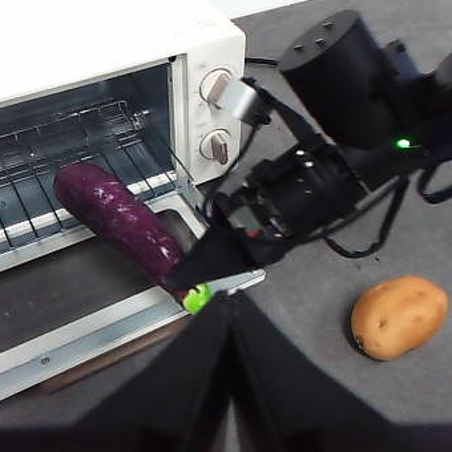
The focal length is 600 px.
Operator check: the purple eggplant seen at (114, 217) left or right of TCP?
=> Left
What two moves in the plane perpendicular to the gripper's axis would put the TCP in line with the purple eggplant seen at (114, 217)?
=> Left 4.1 in and down 5.5 in
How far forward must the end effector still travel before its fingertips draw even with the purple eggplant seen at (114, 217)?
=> Approximately 15.3 in
